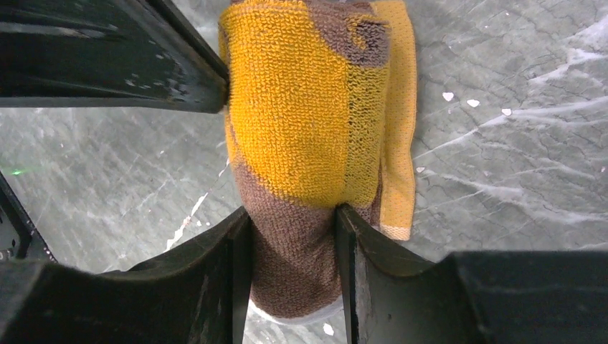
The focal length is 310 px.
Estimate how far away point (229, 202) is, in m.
0.204
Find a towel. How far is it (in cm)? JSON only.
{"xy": [320, 55], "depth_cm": 10.7}
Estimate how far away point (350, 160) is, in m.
0.122
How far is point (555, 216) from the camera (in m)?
0.127
